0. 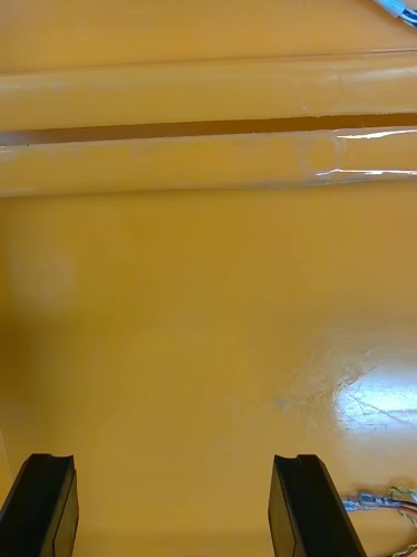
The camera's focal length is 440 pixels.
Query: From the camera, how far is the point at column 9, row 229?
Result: 7.7 inches
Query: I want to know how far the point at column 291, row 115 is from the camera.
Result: 4.8 inches
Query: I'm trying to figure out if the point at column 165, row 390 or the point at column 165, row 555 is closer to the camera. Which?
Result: The point at column 165, row 390
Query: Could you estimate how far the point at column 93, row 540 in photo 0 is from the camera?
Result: 10.9 inches
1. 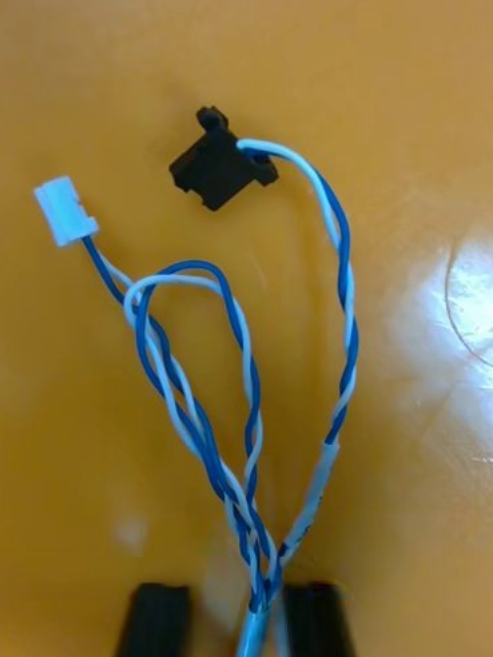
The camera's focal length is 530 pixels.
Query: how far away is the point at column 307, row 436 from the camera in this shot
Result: 3.5 inches
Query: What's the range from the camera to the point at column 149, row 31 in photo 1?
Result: 2.8 inches
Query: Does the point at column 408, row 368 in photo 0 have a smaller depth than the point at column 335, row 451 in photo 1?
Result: No
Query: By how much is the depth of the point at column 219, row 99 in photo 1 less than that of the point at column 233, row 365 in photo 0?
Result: 6.2 inches
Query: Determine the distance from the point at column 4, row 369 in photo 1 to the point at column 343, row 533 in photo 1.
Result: 2.6 inches
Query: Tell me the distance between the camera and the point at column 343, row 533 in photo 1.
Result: 3.7 inches
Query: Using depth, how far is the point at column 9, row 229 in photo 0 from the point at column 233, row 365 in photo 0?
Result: 5.1 inches
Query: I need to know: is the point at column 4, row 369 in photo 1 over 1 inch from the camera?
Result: Yes
